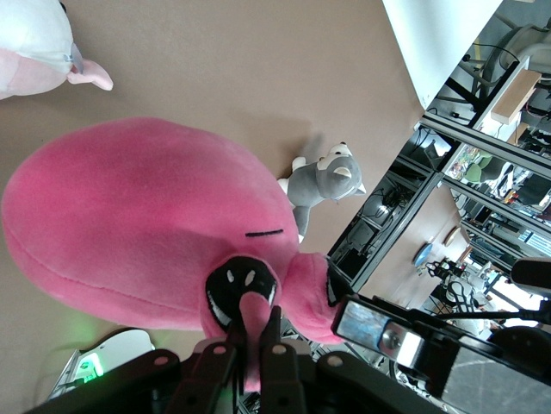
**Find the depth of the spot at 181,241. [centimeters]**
17.9

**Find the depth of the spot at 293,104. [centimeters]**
71.7

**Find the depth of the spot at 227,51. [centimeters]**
55.2

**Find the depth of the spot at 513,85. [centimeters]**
161.1

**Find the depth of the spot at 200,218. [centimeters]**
18.1

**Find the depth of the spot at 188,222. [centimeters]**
17.9

